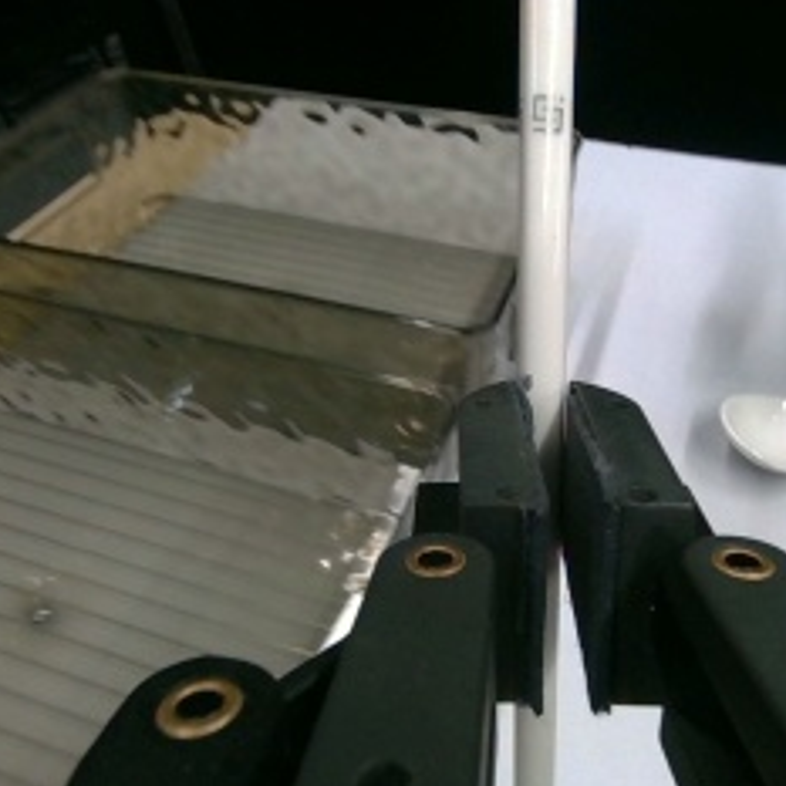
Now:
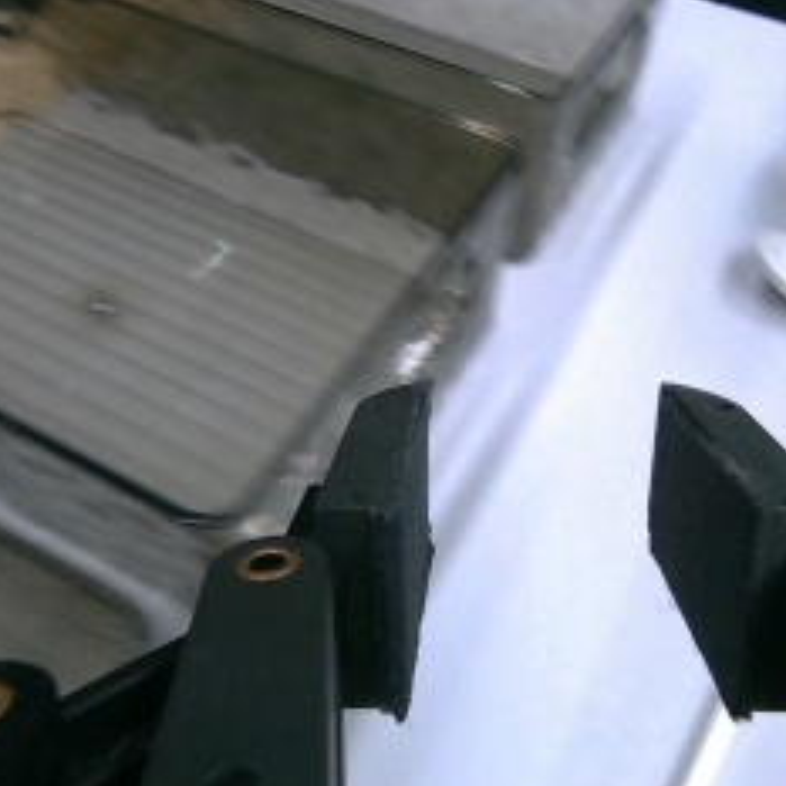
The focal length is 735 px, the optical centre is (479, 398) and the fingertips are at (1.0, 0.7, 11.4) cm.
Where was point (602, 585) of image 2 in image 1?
out of view
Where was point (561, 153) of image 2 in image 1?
[499, 363]
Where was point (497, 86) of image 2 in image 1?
[416, 324]
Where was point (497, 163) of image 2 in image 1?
[444, 411]
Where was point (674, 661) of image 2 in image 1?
out of view
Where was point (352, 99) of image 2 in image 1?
[276, 367]
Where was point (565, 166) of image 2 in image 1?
[507, 366]
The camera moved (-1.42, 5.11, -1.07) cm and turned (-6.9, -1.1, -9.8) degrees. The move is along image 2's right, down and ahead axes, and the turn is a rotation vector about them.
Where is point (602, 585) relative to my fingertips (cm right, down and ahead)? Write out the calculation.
Match in image 1: out of view, so can't triangulate
Estimated depth ≈ 22.7 cm
Right of the camera = (x - centre x) · depth / focal length = (602 - 479) · 22.7 / 735 = 3.8 cm
Down from the camera = (y - centre y) · depth / focal length = (585 - 398) · 22.7 / 735 = 5.8 cm
From the fingertips = (right, down, depth) - fingertips = (3.8, 5.8, 22.7) - (1.0, 0.7, 11.4) = (2.8, 5.1, 11.3) cm
Between the fingers? no
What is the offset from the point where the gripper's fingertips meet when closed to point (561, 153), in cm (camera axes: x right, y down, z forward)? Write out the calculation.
Match in image 1: (499, 363)
Lens distortion: small
Without the rotation = (499, 363) rotated by (6.9, 1.1, 9.8) degrees = (527, 279)
Disparity in y = 279 - 153 = 126 px
Pixels from centre = 279 - 398 = -119 px
Depth = (focal length · move down - pixels from centre · move ahead) / disparity = (735 · 5.11 - (-119) · (-1.07)) / 126 = (3755.85 - 127.33) / 126 = 3628.52 / 126 = 28.8 cm
Right of the camera = (x - centre x) · depth / focal length = (561 - 479) · 28.8 / 735 = 3.2 cm
Down from the camera = (y - centre y) · depth / focal length = (153 - 398) · 28.8 / 735 = -9.6 cm
From the fingertips = (right, down, depth) - fingertips = (3.2, -9.6, 28.8) - (1.0, 0.7, 11.4) = (2.2, -10.3, 17.4) cm
Between the fingers? no
